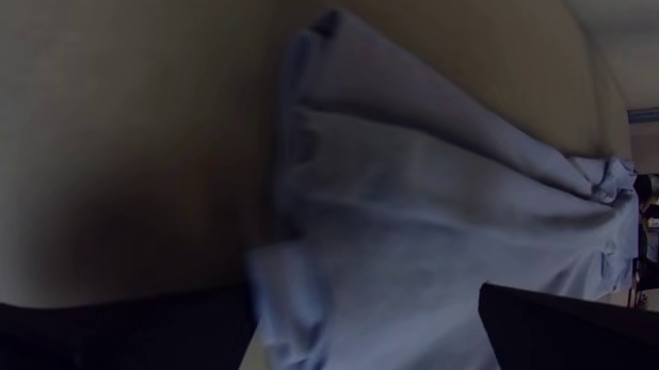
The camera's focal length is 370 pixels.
For this image, determine the depth of the spot at (x=646, y=19). 37.3 cm, roughly.
how far apart the spot at (x=166, y=127) and the spot at (x=402, y=240) About 9.4 cm.
Give me the depth of the spot at (x=418, y=350). Around 14.7 cm.
Tell me the distance between the camera and the spot at (x=471, y=181). 16.7 cm, roughly.
From where this photo was taken, how far away is the spot at (x=402, y=240)? The camera is 13.9 cm from the spot at (x=402, y=240).
Please report the distance between the lens and the spot at (x=161, y=160). I'd say 10.4 cm.
